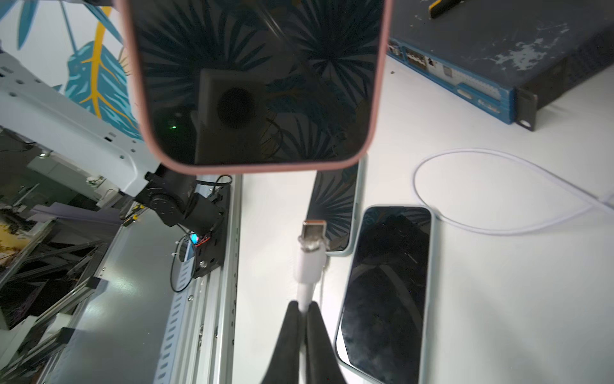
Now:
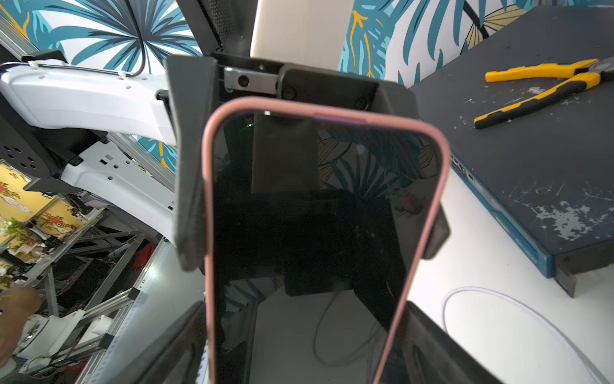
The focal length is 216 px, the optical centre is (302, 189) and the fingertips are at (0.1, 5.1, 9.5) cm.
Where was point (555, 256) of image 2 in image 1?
[516, 87]
